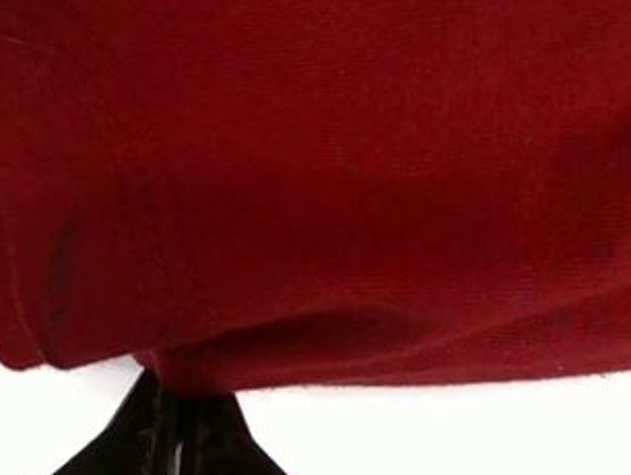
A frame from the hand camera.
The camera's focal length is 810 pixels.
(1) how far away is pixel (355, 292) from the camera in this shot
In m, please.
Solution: Somewhere near 0.124 m.
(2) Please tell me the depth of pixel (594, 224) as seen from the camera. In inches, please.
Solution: It's roughly 4.8 in from the lens.
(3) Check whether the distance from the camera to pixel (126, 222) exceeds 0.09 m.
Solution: Yes
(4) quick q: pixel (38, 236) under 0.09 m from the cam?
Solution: No
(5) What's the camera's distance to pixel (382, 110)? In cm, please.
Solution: Looks like 11.0 cm.
